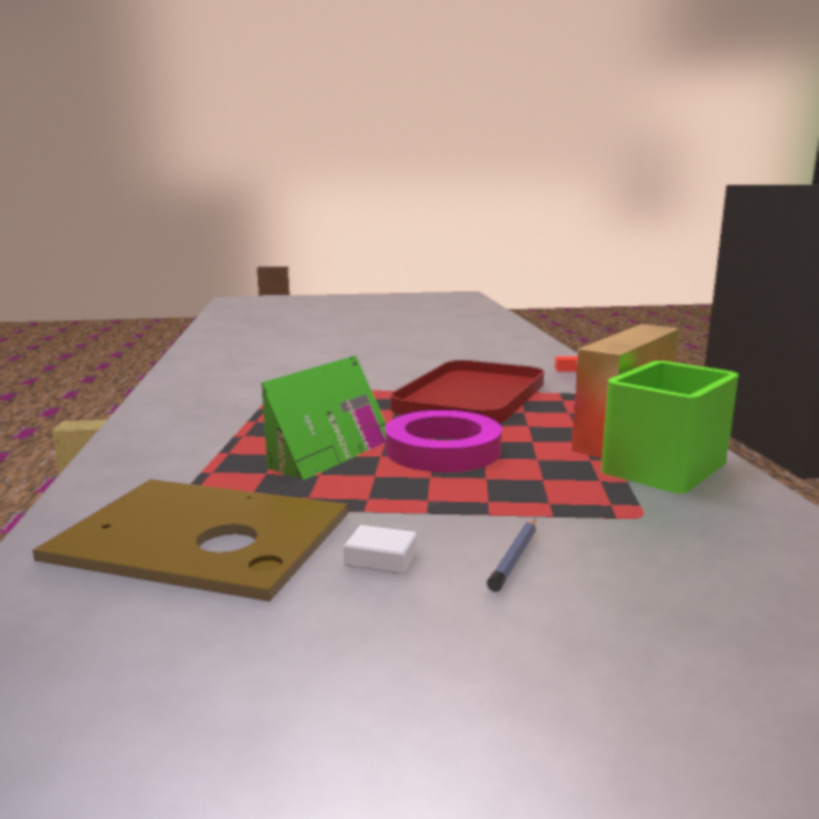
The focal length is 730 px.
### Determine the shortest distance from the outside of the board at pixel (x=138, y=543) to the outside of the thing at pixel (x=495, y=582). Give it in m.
0.128

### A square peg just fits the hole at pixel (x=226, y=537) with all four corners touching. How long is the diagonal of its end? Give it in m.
0.044

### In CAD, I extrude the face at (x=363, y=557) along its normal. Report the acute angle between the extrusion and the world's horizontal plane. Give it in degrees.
0

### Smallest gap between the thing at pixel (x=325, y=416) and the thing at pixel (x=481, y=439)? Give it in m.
0.005

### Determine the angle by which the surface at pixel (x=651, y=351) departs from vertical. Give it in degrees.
1

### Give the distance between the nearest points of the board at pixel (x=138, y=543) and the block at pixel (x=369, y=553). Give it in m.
0.028

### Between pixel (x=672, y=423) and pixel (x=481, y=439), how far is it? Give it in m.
0.169

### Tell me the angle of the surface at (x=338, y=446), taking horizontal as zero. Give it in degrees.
61

